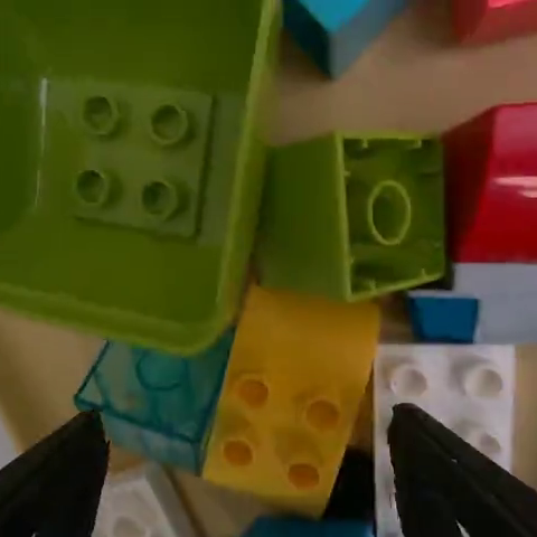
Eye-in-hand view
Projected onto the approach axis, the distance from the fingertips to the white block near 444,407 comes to 1.2 cm.
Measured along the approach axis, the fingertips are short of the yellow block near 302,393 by 1.2 cm.
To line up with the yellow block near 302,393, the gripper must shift right.
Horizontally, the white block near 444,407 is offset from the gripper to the right.
